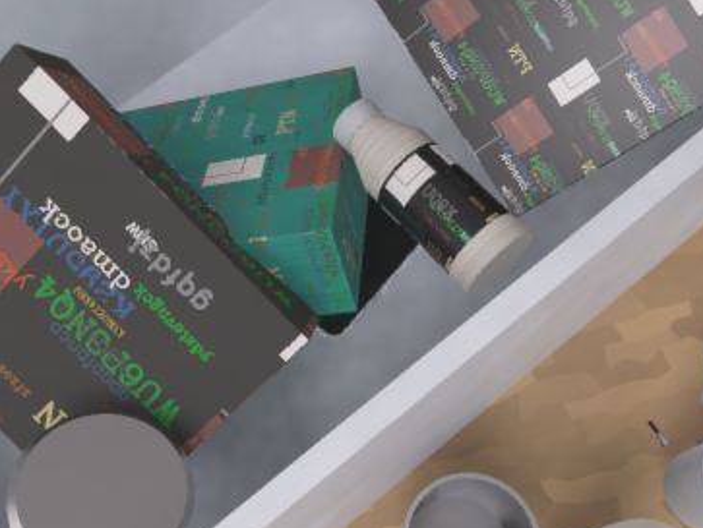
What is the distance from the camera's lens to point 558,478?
500 mm

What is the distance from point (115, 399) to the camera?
383mm

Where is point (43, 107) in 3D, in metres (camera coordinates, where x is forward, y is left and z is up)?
(0.366, 0.151, 0.077)

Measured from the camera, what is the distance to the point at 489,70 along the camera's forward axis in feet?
1.274

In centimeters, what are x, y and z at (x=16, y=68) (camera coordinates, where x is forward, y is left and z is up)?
(36.4, 16.4, 9.5)

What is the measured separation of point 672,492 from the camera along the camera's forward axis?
0.479 metres

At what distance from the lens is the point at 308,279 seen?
42.0cm

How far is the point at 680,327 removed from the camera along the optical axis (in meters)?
0.540

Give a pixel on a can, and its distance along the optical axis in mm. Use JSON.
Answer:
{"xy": [99, 503], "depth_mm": 329}

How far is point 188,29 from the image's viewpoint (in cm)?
63.1

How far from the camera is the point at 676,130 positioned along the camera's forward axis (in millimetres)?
597

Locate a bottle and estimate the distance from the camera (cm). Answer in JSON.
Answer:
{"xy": [432, 196], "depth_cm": 39.8}
